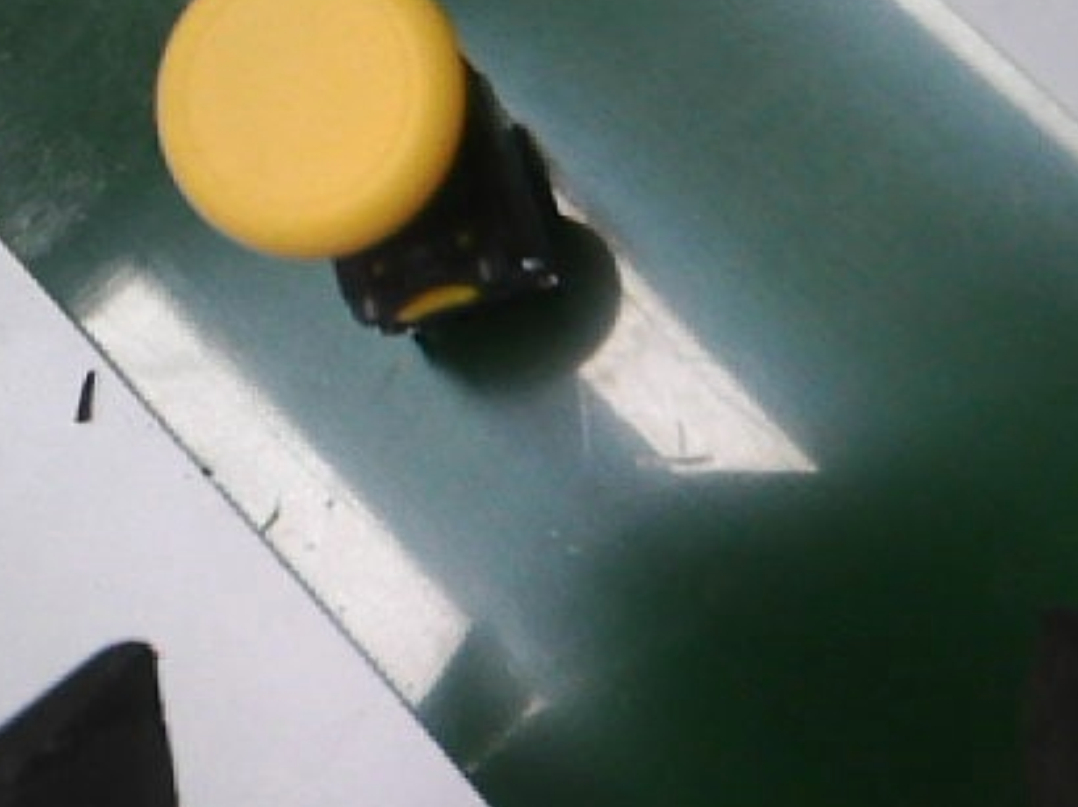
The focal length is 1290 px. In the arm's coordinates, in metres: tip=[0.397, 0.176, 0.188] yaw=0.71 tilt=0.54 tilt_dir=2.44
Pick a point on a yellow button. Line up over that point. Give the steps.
Yellow button: pixel (311, 88)
Spot straight below the gripper: (671, 669)
Gap right in the image ~ -0.034 m
Gap up in the image ~ 0.068 m
Image right, in the arm's axes = (cos(yaw), sin(yaw)) = (cos(0.71), sin(0.71)) = (0.758, 0.652)
Image up, in the arm's axes = (-sin(yaw), cos(yaw)) = (-0.652, 0.758)
Move = gap right * image right + gap up * image up = -0.034 * (0.758, 0.652) + 0.068 * (-0.652, 0.758) = (-0.070, 0.029) m
New position = tip + move = (0.397, 0.176) + (-0.070, 0.029) = (0.327, 0.205) m
Length of the move = sqrt((-0.070)**2 + 0.029**2) = 0.076 m
Already lined up (within 0.02 m)? 0.076 >= 0.02, so no
